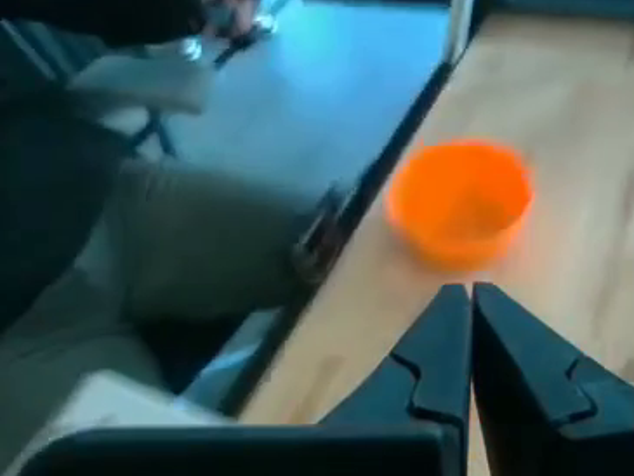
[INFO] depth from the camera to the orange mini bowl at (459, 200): 496 millimeters
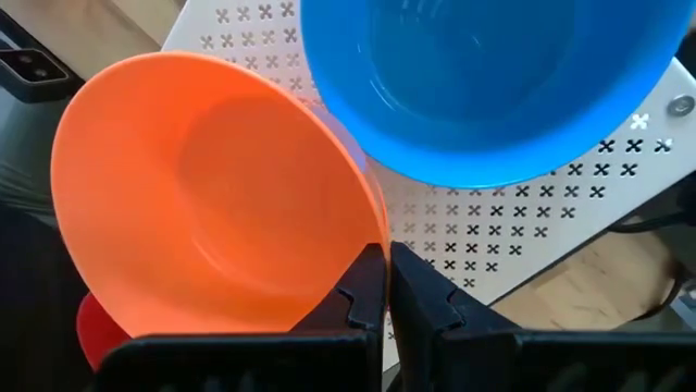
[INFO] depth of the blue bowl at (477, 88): 157 millimeters
